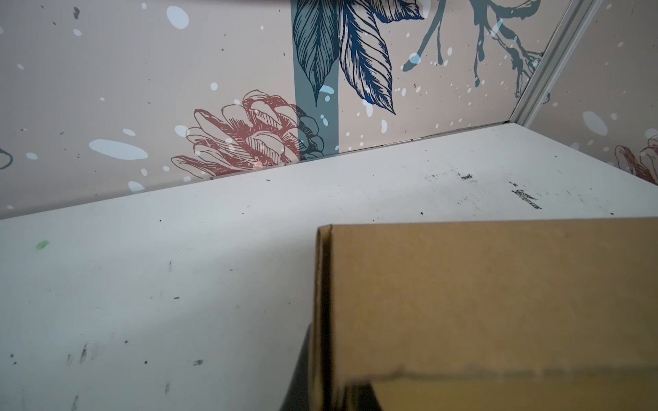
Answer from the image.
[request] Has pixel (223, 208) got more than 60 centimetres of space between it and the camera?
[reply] No
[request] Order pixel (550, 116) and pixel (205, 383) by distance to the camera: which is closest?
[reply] Pixel (205, 383)
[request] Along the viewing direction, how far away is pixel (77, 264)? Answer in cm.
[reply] 25.7 centimetres
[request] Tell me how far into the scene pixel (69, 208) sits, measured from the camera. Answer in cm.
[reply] 31.7 centimetres
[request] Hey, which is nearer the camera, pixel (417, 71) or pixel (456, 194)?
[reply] Pixel (456, 194)
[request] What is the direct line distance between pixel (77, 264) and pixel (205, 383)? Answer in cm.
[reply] 20.7 centimetres
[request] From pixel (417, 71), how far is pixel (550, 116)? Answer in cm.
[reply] 42.9 centimetres
